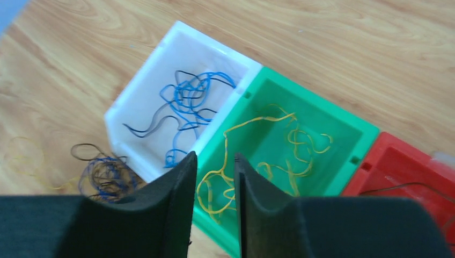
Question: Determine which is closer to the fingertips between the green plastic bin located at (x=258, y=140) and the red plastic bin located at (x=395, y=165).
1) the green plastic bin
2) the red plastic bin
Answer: 1

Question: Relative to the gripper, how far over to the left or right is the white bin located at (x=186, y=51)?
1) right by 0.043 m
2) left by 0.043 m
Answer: 2

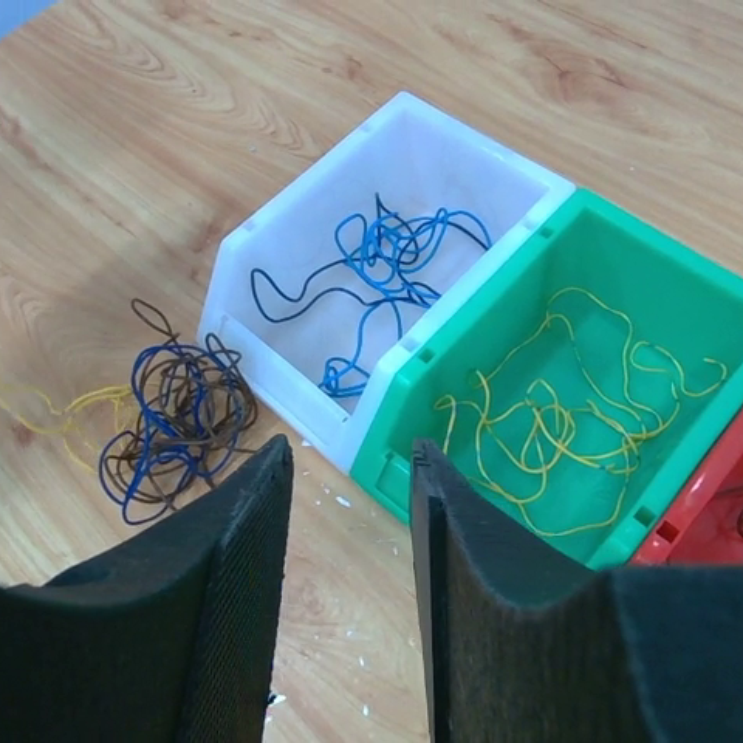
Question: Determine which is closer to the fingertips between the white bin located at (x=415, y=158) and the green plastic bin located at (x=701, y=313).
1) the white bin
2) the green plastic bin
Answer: 2

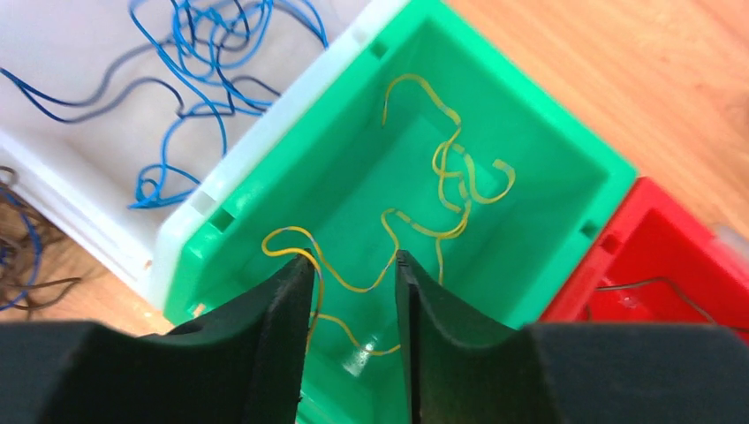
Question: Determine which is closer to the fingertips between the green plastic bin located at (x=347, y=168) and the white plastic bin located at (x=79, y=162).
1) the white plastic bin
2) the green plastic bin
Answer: 2

